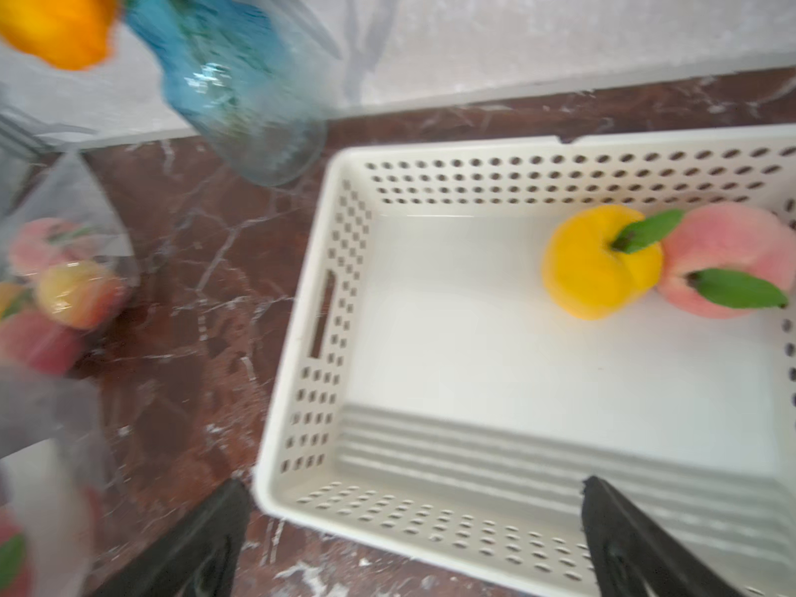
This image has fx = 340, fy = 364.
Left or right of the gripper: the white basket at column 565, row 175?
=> right
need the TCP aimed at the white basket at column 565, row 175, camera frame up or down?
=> up
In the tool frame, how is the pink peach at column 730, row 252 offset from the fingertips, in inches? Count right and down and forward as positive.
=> (+7.5, -0.9, +5.2)
